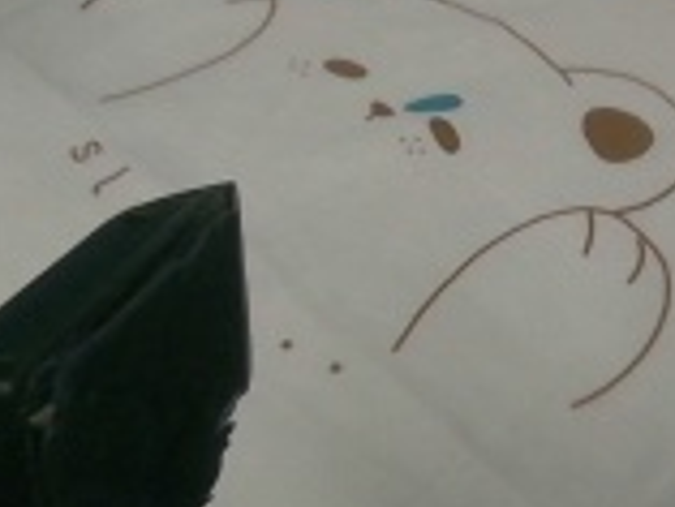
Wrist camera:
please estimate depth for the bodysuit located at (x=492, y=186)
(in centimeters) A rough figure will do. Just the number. 25
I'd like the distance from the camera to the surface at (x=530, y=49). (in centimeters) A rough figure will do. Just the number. 28
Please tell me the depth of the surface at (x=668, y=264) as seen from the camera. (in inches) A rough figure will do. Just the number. 9
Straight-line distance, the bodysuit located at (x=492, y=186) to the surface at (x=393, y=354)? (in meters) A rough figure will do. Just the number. 0.06
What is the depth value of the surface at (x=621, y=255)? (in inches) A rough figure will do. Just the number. 9
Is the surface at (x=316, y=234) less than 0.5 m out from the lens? yes
